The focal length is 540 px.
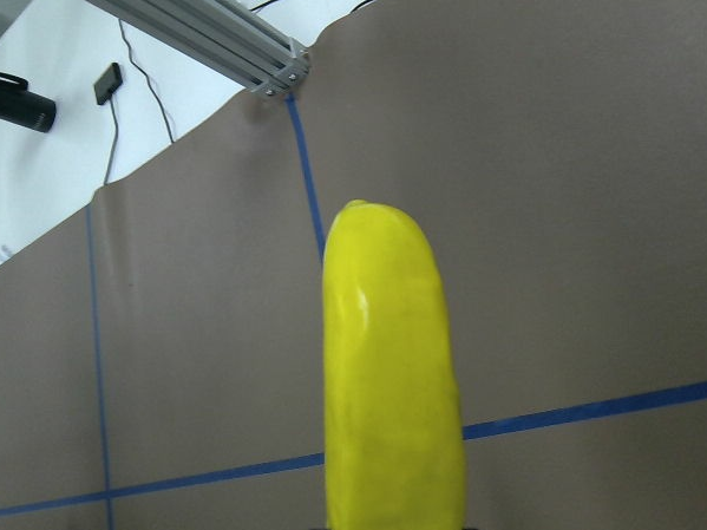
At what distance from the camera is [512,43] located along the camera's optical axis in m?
0.436

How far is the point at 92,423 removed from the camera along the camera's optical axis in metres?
0.712

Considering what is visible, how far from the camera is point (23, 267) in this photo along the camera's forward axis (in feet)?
2.892

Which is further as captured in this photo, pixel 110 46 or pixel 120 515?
pixel 110 46

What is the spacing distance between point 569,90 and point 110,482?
0.668 m

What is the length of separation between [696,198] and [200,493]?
531 mm

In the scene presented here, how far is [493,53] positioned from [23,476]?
33.66 inches

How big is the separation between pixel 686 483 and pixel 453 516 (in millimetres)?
302

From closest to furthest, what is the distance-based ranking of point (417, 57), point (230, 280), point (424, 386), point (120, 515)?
point (424, 386) < point (417, 57) < point (230, 280) < point (120, 515)

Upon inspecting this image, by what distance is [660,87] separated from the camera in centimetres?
37.0

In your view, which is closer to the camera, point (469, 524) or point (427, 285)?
point (427, 285)

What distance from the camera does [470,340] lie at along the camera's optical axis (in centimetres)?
42.7

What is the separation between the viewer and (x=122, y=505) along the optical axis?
655mm

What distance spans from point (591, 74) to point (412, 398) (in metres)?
0.370

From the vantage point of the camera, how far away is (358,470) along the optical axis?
0.355 ft

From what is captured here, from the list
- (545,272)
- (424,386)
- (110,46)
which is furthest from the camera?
(110,46)

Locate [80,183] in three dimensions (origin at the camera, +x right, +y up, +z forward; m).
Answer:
(-0.513, 0.153, 1.016)

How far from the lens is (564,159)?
0.401 m

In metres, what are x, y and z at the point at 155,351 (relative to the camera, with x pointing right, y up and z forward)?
(-0.239, -0.104, 0.654)

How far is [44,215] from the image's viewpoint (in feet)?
3.556

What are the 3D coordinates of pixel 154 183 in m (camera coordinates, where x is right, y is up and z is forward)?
(-0.255, 0.104, 0.694)

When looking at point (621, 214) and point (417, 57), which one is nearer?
point (621, 214)

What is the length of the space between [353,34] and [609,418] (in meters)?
0.405
